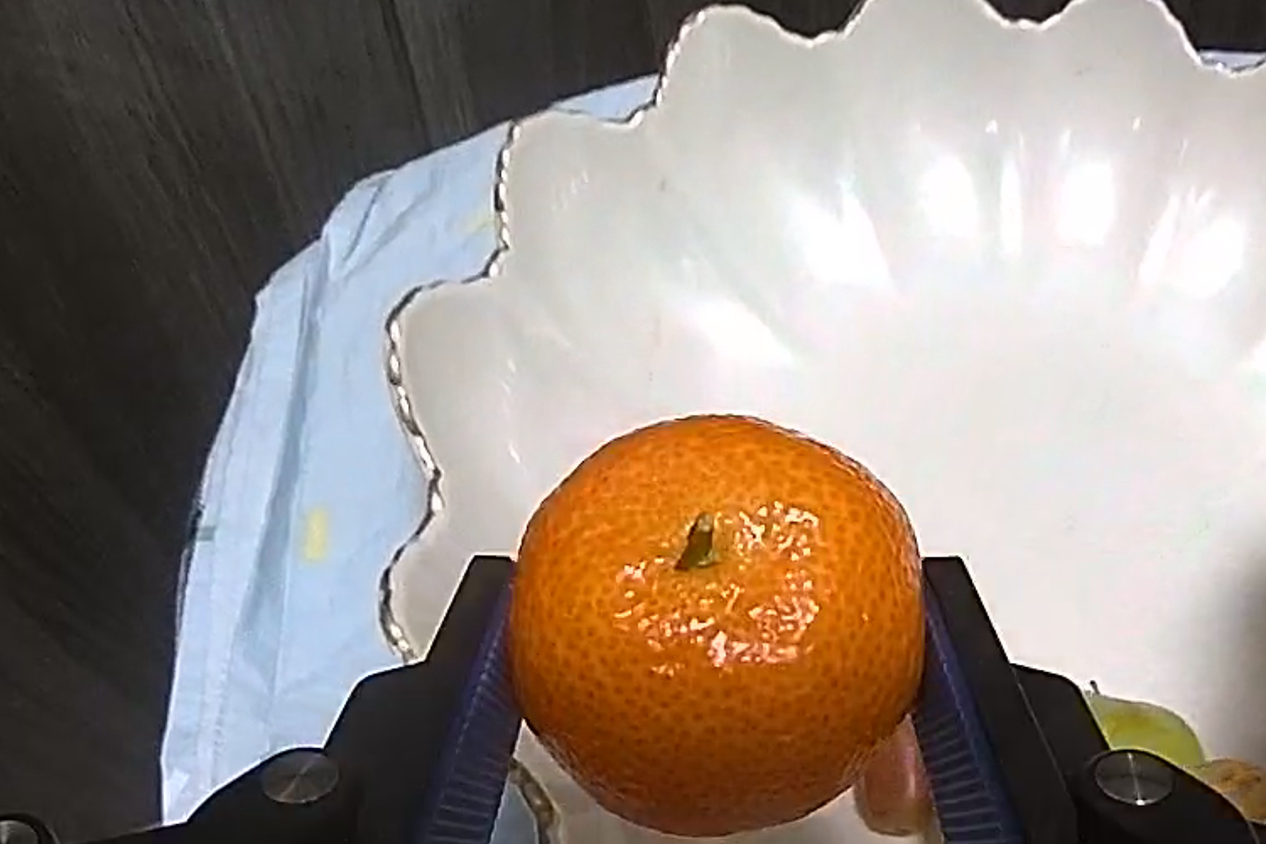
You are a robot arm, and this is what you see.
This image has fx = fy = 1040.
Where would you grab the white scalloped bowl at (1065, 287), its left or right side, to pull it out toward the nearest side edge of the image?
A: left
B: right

B

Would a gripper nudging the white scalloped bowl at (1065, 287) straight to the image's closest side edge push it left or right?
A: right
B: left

A

